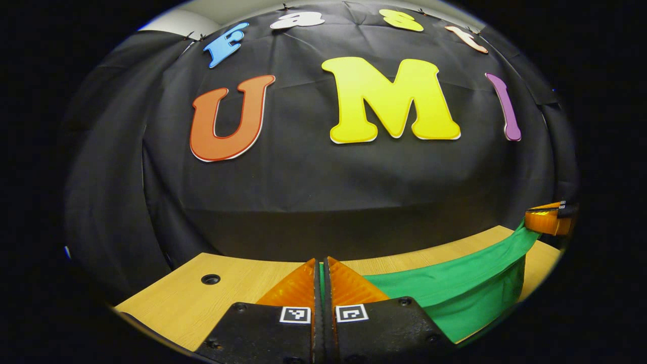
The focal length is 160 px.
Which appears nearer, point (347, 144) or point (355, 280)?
point (355, 280)

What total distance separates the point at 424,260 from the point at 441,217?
0.140 m

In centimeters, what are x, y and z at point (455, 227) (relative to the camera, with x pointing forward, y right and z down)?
(34.7, 39.7, 14.3)

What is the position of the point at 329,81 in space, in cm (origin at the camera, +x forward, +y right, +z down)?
(33.7, 1.8, -30.4)

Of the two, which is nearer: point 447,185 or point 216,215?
point 447,185

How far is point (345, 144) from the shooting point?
0.350m

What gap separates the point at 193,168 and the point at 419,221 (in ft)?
2.136

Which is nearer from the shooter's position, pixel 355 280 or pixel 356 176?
pixel 355 280

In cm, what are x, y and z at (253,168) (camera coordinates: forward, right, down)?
(36.9, -16.8, -4.6)

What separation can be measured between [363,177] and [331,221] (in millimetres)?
137

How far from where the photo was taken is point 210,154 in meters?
0.365

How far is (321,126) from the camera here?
356 millimetres

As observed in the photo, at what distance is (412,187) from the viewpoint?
33.2cm

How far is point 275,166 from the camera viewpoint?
14.49 inches

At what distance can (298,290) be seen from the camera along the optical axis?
83 millimetres

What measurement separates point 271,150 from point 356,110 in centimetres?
22.8

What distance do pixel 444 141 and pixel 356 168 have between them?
0.813 ft

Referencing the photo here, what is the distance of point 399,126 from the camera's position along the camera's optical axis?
1.055 feet

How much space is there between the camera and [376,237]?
371 mm

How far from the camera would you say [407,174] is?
13.01 inches

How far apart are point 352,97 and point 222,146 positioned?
1.191 ft
